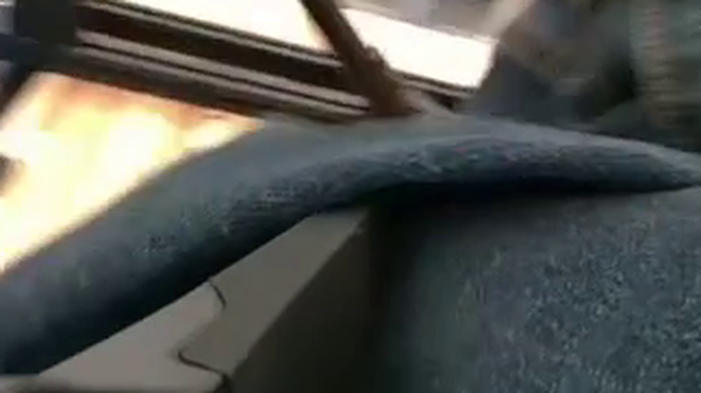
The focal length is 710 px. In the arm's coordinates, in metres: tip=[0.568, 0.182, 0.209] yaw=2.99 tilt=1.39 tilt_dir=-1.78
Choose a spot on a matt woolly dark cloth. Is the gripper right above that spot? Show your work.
Matt woolly dark cloth: at (587, 318)
Where the gripper would land: below the picture
Gap right in the picture ≈ 0.000 m
Gap up in the picture ≈ -0.027 m, ignoring height (the point only appears above the landing spot because of the viewpoint)
Picture right, in the arm's axes = (cos(yaw), sin(yaw)) = (cos(2.99), sin(2.99)) = (-0.989, 0.151)
Picture up, in the arm's axes = (-sin(yaw), cos(yaw)) = (-0.151, -0.989)
Move = gap right · picture right + gap up · picture up = 0.000 · (-0.989, 0.151) + (-0.027) · (-0.151, -0.989) = (0.004, 0.027) m
Goal = tip + move = (0.568, 0.182) + (0.004, 0.027) = (0.572, 0.209) m
Distance to move = √(0.004² + 0.027²) = 0.027 m
Lined up (within 0.02 m)? 0.027 ≥ 0.02, so no
